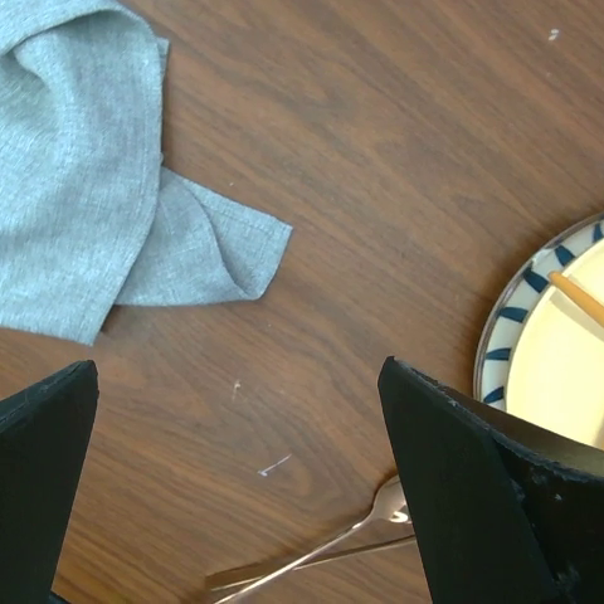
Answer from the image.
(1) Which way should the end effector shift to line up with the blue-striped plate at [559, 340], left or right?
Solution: Right.
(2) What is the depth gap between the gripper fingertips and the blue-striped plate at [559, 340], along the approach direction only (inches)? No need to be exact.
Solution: About 4 in.
